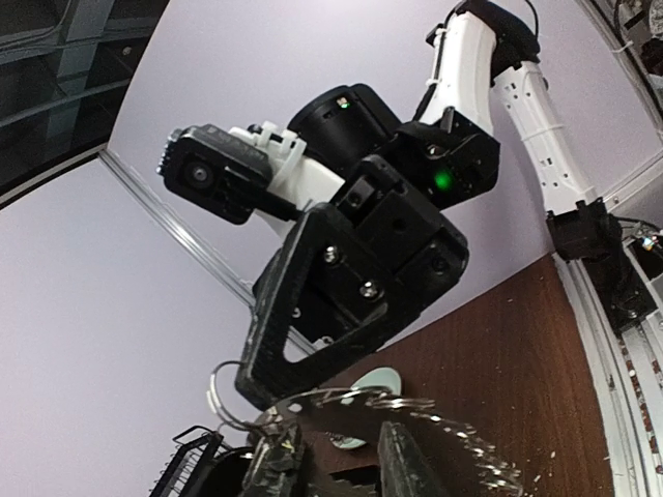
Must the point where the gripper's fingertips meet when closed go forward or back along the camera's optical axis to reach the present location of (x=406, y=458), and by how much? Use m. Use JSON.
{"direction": "back", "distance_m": 0.022}

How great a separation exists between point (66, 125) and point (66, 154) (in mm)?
270

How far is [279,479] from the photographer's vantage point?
68mm

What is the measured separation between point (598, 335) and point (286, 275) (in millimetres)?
451

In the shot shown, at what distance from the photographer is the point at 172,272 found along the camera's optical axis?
2.757 ft

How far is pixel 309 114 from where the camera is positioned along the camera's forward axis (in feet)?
0.701

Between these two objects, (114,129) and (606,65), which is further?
(114,129)

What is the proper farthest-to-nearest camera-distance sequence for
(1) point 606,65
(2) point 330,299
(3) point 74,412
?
1. (3) point 74,412
2. (1) point 606,65
3. (2) point 330,299

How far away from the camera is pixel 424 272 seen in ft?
0.475

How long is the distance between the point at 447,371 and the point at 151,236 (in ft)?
2.605

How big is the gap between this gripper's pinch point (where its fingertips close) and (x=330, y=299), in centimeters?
6.5

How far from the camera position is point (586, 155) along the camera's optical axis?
0.510m

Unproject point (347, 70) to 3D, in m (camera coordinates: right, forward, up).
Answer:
(0.011, 0.568, 0.339)

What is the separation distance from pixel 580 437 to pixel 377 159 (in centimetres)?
38.2

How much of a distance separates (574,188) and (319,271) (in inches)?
14.17

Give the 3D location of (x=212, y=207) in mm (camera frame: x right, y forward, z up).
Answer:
(-64, 164, 25)

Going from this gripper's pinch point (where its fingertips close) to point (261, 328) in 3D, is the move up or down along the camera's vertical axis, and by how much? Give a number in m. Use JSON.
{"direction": "up", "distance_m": 0.029}

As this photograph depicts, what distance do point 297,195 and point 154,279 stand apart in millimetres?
769

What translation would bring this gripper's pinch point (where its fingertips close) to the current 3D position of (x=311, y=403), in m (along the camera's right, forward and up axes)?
(-0.010, 0.005, 0.009)

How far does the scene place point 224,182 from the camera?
155mm

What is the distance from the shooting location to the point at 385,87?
567mm

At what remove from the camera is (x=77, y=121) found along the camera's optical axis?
2.169 m

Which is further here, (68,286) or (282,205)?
(68,286)

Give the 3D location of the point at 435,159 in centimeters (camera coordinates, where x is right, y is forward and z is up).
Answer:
(6.7, 23.5, 7.0)

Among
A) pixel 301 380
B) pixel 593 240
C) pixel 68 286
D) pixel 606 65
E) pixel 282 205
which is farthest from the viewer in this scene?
pixel 68 286

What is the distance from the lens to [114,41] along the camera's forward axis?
75.81 inches

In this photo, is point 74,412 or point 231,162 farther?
point 74,412
